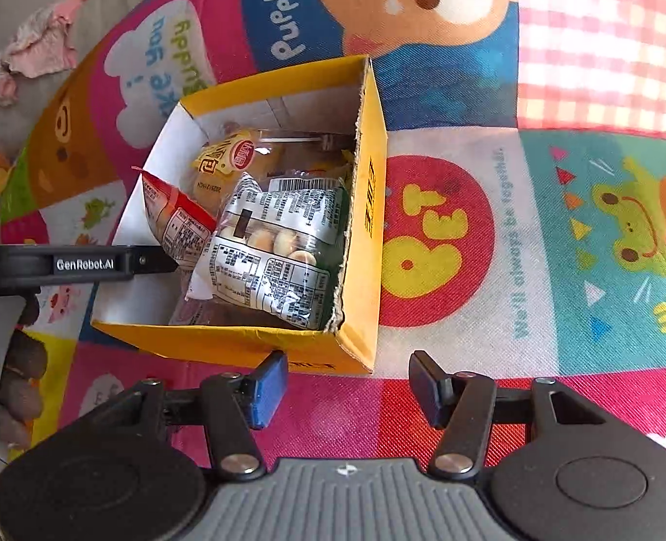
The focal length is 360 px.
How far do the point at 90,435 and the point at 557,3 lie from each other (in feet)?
1.055

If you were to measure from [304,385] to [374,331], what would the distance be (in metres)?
0.057

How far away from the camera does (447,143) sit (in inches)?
10.19

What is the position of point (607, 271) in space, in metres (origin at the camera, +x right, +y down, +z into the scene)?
(0.174, 0.001, 0.182)

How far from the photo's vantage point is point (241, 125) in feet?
0.946

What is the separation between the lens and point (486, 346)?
0.191 meters

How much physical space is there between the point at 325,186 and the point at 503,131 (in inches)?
6.71

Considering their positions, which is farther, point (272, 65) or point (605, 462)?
point (272, 65)

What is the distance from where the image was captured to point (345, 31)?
222 mm

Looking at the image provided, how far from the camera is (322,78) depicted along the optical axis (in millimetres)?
240

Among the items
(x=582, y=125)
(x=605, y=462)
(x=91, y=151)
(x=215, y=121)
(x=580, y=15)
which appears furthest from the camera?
(x=91, y=151)

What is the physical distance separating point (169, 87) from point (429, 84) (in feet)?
0.725

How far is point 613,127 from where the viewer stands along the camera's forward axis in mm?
218

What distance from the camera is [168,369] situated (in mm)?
253

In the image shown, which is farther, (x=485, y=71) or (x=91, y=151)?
(x=91, y=151)

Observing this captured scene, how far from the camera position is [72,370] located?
0.286 metres

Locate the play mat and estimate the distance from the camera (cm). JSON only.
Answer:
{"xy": [585, 235], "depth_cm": 19.7}

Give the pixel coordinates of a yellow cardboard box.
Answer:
(369, 197)

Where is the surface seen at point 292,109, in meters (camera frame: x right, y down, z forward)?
(-0.033, -0.129, 0.270)
